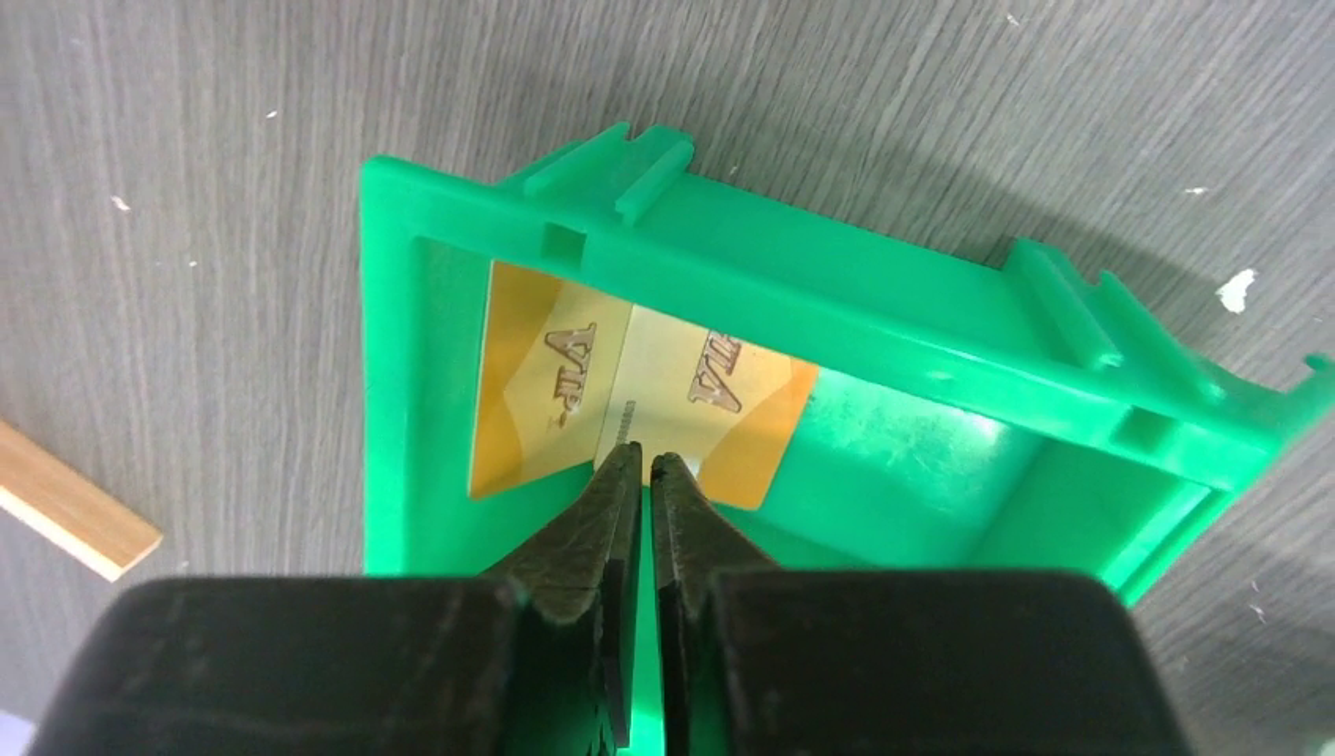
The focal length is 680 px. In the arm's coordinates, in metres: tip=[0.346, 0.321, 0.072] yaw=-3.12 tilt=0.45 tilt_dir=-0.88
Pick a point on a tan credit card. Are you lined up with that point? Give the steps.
Tan credit card: pixel (710, 392)
Where the gripper would land: (699, 364)
Gap right in the picture ≈ 0.003 m
Gap up in the picture ≈ -0.010 m
Picture right, in the arm's axes = (cos(yaw), sin(yaw)) = (cos(-3.12), sin(-3.12)) = (-1.000, -0.022)
Picture up, in the arm's axes = (-sin(yaw), cos(yaw)) = (0.022, -1.000)
Move = gap right × picture right + gap up × picture up = 0.003 × (-1.000, -0.022) + (-0.010) × (0.022, -1.000) = (-0.003, 0.010) m
New position = tip + move = (0.346, 0.321) + (-0.003, 0.010) = (0.343, 0.331) m
Length of the move = √((-0.003)² + 0.010²) = 0.010 m
Lined up (within 0.02 m)? 0.010 < 0.02, so yes
